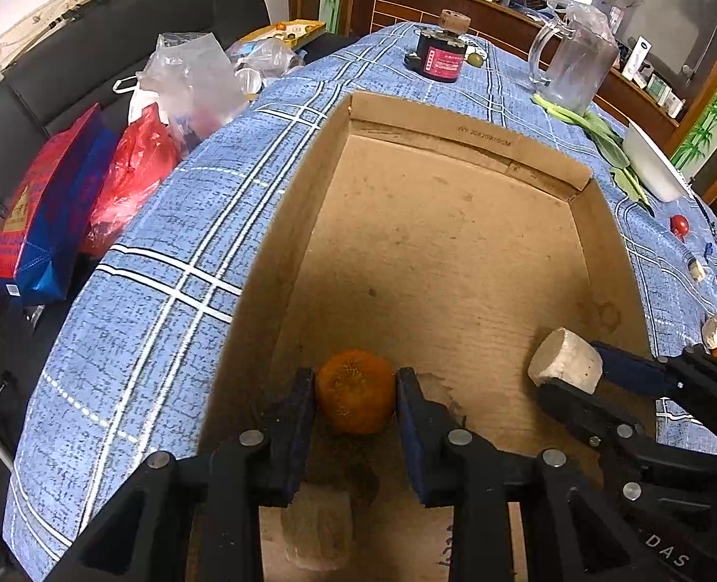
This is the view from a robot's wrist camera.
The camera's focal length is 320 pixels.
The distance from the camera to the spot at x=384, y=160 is two hundred seven millimetres.
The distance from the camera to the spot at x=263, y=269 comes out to one hundred twenty-two millimetres.
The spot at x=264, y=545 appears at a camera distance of ninety-five millimetres.
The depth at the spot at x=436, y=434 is eighty millimetres.
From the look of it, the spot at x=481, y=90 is three hundred ten millimetres from the camera.
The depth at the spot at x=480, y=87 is three hundred thirteen millimetres.
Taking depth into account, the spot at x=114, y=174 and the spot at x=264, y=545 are five hundred sixty-six millimetres apart.
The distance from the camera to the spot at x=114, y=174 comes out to three hundred ninety-one millimetres.
